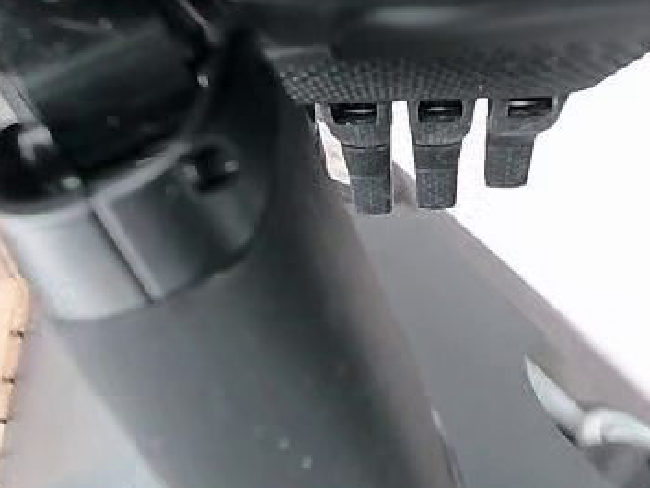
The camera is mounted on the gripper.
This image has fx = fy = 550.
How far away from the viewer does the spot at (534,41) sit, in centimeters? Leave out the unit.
6.2
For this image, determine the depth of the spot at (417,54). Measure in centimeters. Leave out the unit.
6.8
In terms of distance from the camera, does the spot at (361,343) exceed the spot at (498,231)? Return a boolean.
false
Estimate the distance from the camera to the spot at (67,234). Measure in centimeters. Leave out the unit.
5.4
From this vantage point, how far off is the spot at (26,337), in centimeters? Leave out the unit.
53.7
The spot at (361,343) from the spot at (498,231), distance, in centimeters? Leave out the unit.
58.4
